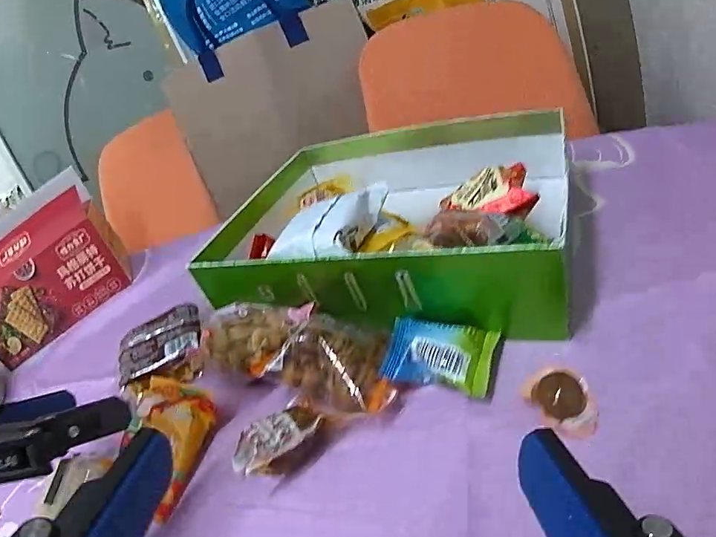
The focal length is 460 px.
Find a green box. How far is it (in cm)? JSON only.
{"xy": [512, 292], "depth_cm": 23.7}
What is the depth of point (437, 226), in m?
0.288
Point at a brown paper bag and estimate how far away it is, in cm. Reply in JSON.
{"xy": [278, 97], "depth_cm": 79.2}
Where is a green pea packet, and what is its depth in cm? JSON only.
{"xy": [426, 352], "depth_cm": 24.9}
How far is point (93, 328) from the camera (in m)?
0.489
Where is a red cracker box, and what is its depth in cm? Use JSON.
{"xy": [63, 261], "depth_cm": 49.4}
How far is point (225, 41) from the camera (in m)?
0.837
